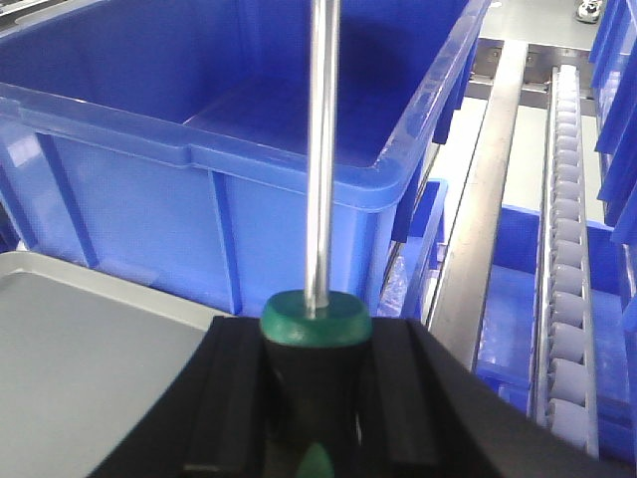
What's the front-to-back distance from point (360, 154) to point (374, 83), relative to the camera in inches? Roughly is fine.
4
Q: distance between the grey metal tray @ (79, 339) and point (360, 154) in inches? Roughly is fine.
15
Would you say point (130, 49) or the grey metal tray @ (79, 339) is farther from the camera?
point (130, 49)
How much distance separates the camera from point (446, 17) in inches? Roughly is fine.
25
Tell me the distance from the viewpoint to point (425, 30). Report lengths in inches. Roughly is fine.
25
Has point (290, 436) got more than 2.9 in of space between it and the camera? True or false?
true
